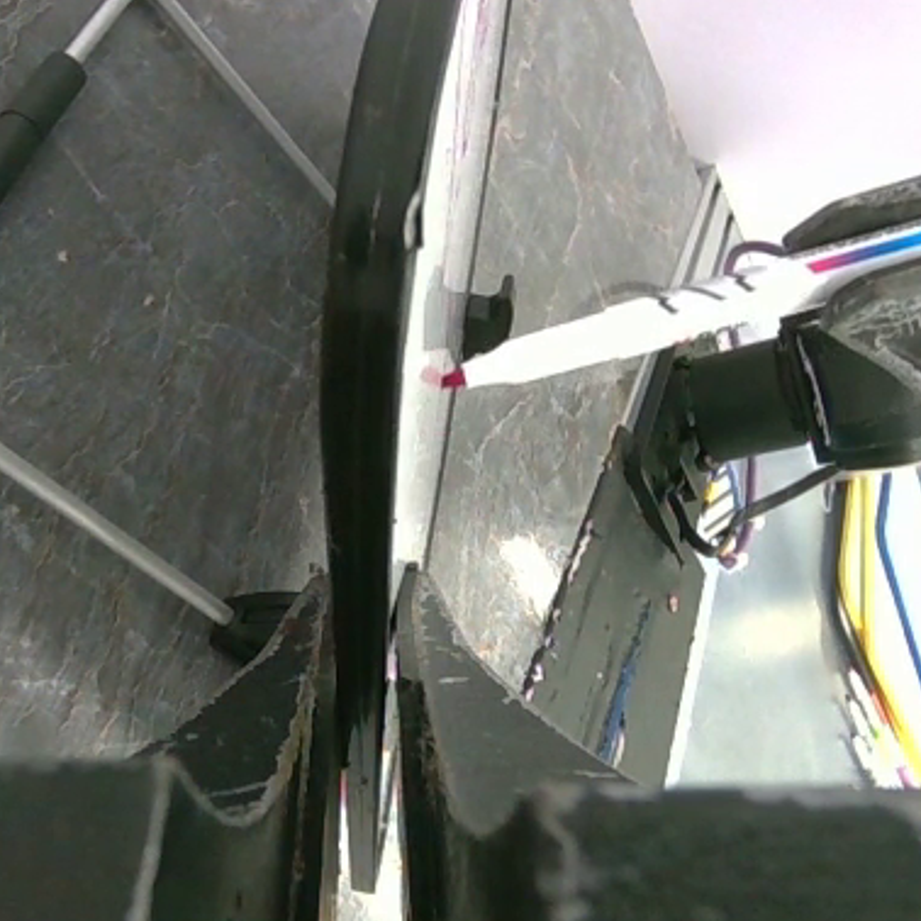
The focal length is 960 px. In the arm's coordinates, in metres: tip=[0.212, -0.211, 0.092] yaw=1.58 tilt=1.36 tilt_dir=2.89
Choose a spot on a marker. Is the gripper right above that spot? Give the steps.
Marker: pixel (766, 288)
Where the gripper would land: (51, 662)
Gap right in the picture: about 0.050 m
Gap up in the picture: about 0.058 m
Picture right, in the arm's axes = (cos(yaw), sin(yaw)) = (cos(1.58), sin(1.58)) = (-0.009, 1.000)
Picture up, in the arm's axes = (-sin(yaw), cos(yaw)) = (-1.000, -0.009)
Move = gap right * picture right + gap up * picture up = 0.050 * (-0.009, 1.000) + 0.058 * (-1.000, -0.009) = (-0.058, 0.049) m
New position = tip + move = (0.212, -0.211) + (-0.058, 0.049) = (0.154, -0.162) m
Distance to move = sqrt((-0.058)^2 + 0.049^2) = 0.076 m
Lined up (within 0.02 m)? 0.076 >= 0.02, so no
